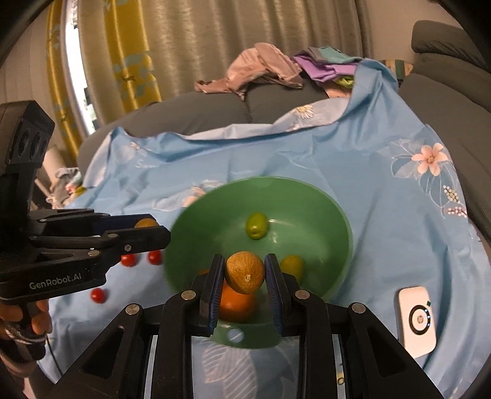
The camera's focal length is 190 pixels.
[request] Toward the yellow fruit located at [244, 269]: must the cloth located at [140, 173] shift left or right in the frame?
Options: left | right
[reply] right
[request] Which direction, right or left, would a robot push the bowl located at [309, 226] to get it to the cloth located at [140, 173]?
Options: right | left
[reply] left
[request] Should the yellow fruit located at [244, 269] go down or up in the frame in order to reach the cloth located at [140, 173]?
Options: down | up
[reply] up
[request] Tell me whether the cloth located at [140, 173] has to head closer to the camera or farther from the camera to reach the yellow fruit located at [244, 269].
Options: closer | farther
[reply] closer
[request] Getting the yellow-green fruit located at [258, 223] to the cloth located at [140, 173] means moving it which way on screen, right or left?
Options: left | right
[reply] left
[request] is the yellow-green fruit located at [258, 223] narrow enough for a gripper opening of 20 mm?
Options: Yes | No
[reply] No
